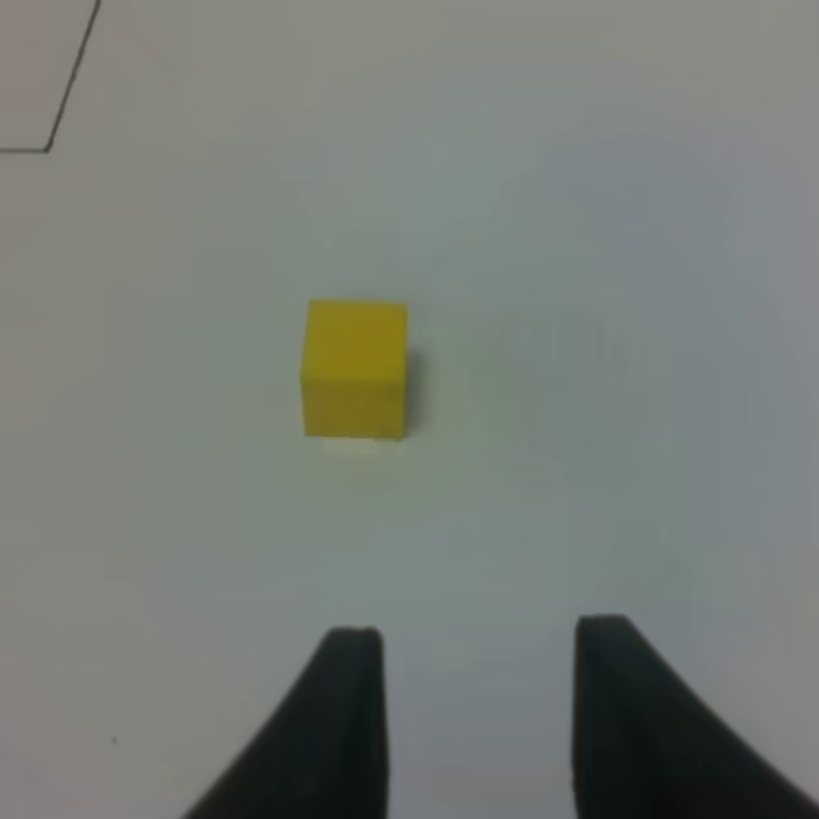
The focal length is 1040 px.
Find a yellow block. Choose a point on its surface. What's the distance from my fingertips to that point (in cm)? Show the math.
Where the fingertips would meet: at (456, 669), depth ≈ 12.0 cm
Yellow block: at (354, 367), depth ≈ 39.4 cm
Ahead = object depth - fingertip depth = 39.4 - 12.0 = 27.4 cm
Right of the fingertips ≈ -3.3 cm
Down from the fingertips ≈ -4.6 cm
Straight-line distance = √(ahead² + right² + down²) = √(27.4² + (-3.3)² + (-4.6)²) = 28.0 cm
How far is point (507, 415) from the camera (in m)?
0.432
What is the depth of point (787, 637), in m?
0.380
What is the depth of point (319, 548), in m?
0.390
